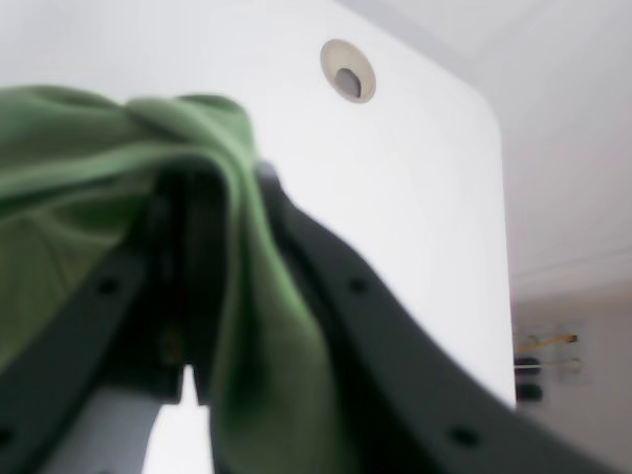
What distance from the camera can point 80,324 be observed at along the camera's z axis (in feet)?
0.242

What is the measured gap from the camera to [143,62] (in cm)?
38.7

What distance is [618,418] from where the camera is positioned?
1.535 metres

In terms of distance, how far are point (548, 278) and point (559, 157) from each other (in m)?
0.508

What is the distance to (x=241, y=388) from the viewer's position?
0.289 feet

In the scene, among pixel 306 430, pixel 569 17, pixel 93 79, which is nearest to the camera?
pixel 306 430

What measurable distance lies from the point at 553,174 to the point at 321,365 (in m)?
0.992

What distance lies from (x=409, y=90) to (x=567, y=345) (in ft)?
4.120

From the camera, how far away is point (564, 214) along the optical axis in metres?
1.112

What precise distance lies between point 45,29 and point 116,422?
0.346 meters

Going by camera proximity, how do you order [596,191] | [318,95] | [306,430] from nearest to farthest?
[306,430] < [318,95] < [596,191]

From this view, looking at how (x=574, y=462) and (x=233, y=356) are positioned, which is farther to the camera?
(x=233, y=356)

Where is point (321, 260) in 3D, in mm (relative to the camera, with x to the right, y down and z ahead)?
(0, 4, 91)

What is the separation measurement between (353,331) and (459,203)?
518 mm

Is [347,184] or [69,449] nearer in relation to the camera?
[69,449]

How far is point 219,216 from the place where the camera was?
99 millimetres

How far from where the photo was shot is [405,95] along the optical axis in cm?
57.2

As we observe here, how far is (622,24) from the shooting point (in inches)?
27.51

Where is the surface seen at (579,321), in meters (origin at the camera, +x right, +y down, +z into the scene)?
(0.676, 0.221, 1.616)

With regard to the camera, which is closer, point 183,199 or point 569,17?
point 183,199

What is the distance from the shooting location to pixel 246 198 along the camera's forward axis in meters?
0.099

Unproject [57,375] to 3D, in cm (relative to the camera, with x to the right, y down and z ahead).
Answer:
(-3.0, 1.6, 6.4)

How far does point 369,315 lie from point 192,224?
0.037 metres
